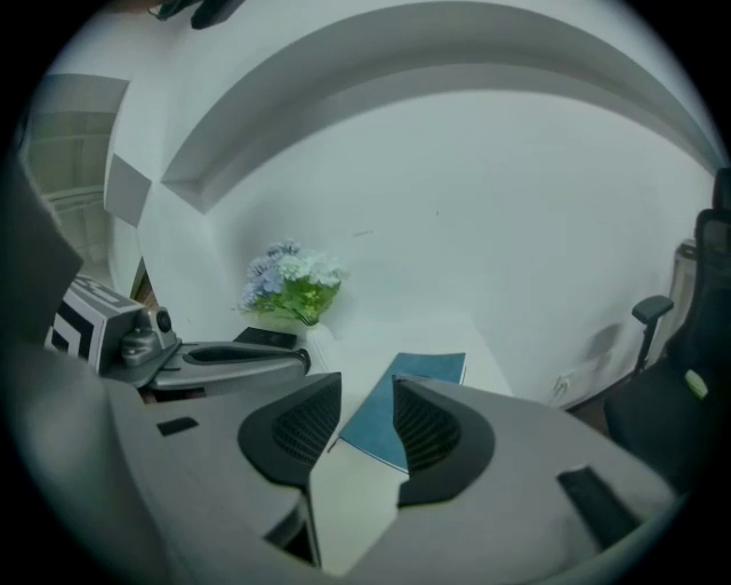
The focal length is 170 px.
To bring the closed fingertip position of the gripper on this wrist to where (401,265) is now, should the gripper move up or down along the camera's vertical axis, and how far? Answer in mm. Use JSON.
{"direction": "up", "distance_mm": 111}

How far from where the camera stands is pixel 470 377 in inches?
10.10

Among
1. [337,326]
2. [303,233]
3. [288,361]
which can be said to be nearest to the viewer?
[288,361]

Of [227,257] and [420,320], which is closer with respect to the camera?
[420,320]

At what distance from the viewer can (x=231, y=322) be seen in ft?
1.786

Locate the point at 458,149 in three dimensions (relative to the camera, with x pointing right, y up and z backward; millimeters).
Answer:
(191, 297, -278)

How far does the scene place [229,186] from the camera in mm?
410

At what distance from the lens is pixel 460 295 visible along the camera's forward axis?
384 mm

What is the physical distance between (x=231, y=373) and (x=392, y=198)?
1.271 feet

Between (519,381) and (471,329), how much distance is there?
1.025 ft

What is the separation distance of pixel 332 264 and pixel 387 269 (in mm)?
153

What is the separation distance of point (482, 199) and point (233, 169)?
0.687m

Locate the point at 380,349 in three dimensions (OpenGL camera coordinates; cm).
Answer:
(3.5, -15.5, -44.0)

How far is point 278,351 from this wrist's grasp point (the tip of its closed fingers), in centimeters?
6.8

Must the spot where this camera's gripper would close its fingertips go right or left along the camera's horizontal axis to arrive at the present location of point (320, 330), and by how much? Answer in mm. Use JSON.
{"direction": "left", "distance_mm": 95}

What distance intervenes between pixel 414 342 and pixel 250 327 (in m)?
0.536

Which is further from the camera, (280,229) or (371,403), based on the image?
(280,229)

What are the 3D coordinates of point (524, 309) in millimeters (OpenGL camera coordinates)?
(407, -48, -355)

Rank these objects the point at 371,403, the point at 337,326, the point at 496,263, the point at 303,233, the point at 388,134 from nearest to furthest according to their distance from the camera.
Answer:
the point at 371,403 < the point at 388,134 < the point at 496,263 < the point at 303,233 < the point at 337,326

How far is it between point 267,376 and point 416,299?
0.367 m

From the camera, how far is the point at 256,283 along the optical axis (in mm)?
270

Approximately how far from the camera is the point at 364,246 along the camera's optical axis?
0.395m

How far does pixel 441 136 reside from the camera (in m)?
0.276

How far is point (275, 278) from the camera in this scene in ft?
0.909

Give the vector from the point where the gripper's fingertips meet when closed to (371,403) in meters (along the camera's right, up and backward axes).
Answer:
(0.014, -0.138, -0.154)

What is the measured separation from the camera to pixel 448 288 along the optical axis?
386 mm
